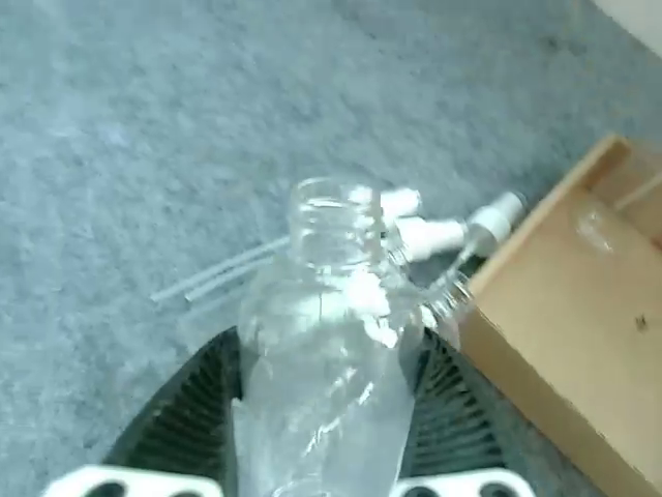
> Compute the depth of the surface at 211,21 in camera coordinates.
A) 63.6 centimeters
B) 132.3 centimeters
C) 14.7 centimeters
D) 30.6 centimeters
D)
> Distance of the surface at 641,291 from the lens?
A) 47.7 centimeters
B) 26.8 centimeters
B)
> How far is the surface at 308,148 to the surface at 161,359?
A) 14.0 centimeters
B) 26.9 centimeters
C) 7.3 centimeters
A)
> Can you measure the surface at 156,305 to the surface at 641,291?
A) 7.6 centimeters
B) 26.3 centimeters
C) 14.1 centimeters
B)
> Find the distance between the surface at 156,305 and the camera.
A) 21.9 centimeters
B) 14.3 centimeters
A)
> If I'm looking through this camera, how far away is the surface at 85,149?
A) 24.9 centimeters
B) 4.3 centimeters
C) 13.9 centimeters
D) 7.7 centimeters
A)
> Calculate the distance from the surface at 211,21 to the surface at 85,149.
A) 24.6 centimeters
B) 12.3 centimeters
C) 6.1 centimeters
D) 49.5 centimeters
B)
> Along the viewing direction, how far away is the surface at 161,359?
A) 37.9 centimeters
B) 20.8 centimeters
B)
